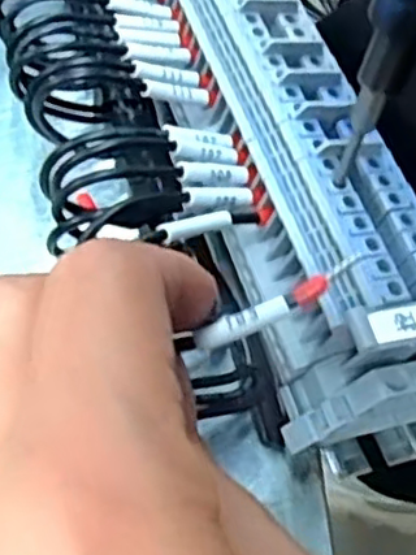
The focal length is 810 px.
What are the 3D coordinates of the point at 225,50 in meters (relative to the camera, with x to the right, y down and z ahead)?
(0.005, -0.068, 0.233)

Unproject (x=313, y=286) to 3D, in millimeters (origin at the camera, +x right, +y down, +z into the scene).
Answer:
(23, 1, 174)

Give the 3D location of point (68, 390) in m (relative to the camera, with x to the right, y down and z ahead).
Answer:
(-0.019, 0.015, 0.115)

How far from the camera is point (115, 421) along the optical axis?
111 millimetres

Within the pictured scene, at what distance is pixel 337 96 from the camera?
0.22 meters

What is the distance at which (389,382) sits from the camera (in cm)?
19.5

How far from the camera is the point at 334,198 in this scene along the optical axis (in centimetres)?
20.0

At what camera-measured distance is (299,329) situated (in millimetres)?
212

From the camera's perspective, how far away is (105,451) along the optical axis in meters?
0.11

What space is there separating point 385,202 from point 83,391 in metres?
0.12

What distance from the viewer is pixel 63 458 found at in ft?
0.36

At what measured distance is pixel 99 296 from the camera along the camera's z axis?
0.420 feet

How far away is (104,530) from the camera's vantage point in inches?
4.09
